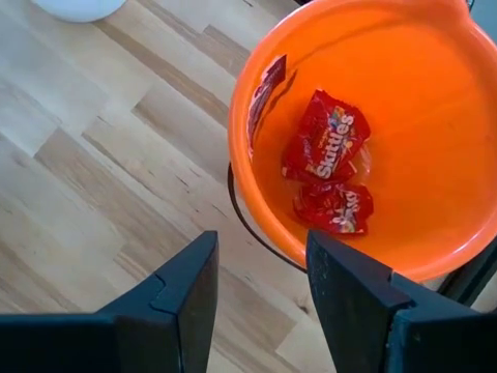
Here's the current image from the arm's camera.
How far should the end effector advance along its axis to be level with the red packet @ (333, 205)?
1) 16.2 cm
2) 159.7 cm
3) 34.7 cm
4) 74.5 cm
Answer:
1
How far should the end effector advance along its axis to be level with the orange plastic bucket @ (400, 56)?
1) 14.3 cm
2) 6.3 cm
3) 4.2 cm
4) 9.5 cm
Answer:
1
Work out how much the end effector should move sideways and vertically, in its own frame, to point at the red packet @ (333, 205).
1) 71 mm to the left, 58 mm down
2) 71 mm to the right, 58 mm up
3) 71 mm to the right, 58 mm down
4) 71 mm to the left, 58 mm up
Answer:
3
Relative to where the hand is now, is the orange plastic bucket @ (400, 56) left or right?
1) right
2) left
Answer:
1
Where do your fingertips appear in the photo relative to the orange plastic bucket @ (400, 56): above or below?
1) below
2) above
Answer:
1
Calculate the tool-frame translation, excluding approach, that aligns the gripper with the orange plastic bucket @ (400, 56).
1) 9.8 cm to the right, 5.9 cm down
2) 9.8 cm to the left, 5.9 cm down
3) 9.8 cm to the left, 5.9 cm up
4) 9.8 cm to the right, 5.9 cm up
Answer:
4
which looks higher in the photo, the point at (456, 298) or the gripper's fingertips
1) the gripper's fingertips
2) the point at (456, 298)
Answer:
1
